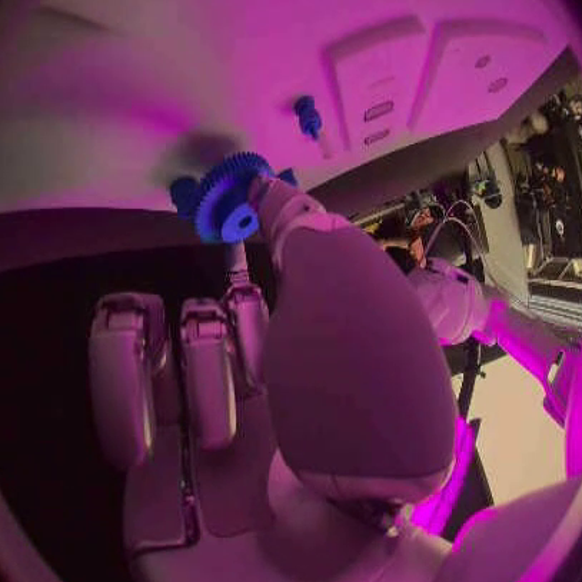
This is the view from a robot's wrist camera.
Say the depth of the spot at <149, 176>. Report lengths in cm. -> ~10.0 cm.
Say the depth of the spot at <126, 160>. Report lengths in cm. -> ~7.6 cm.
Say the depth of the spot at <152, 175>. Report lengths in cm. -> ~10.1 cm.
Say the depth of the spot at <279, 102>. Report lengths in cm. -> ~9.0 cm.
Say the depth of the spot at <358, 125>. Report lengths in cm. -> ~12.0 cm.
Say the depth of the spot at <269, 110>. Report lengths in cm. -> ~9.4 cm.
What depth does the camera see the spot at <311, 87> at, in cm? -> ~8.5 cm.
